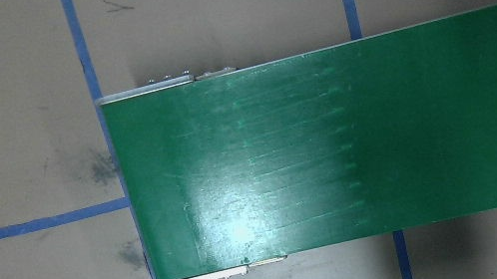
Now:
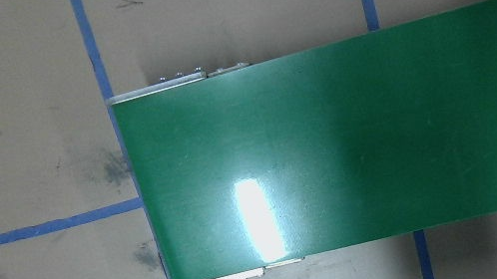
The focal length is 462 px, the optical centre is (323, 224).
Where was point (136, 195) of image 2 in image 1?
[122, 195]
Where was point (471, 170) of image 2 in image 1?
[447, 174]
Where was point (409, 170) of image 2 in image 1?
[389, 173]
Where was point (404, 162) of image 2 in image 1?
[384, 165]
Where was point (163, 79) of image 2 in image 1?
[151, 81]
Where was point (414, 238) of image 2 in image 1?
[394, 240]
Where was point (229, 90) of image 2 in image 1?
[215, 92]
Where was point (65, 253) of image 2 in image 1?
[50, 252]
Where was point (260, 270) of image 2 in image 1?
[244, 268]
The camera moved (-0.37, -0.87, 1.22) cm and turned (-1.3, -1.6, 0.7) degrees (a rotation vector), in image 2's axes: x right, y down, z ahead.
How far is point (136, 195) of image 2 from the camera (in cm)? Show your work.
In image 1: (122, 195)
Lens distortion: small
With the camera's turn undone = (122, 195) rotated by (1.3, 1.6, -0.7) degrees = (136, 187)
Shift in y = 187 - 195 = -8 px, too small to triangulate
Depth by eye ≈ 43.5 cm
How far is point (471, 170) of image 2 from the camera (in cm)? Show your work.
In image 1: (447, 174)
Lens distortion: small
With the camera's turn undone = (447, 174) rotated by (1.3, 1.6, -0.7) degrees = (461, 161)
Shift in x = 461 - 471 = -10 px
Pixels from centre = 461 - 323 = 138 px
Depth = (focal length * move right - pixels from centre * move ahead) / shift = (462 * (-0.37) - 138 * 1.22) / (-10) = (-170.94 - 168.36) / (-10) = -339.3 / (-10) = 33.9 cm
